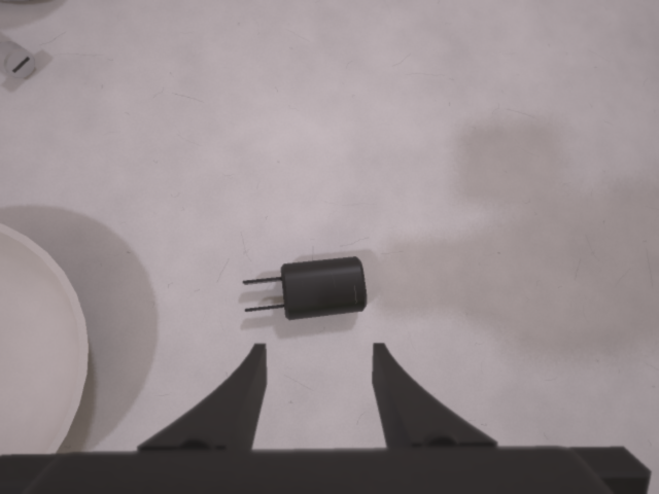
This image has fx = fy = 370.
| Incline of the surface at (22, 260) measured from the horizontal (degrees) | 47 |
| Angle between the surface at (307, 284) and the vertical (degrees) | 90 |
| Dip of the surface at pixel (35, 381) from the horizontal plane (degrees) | 0 |
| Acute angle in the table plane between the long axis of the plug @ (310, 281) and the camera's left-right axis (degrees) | 7 |
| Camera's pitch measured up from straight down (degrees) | 13 |
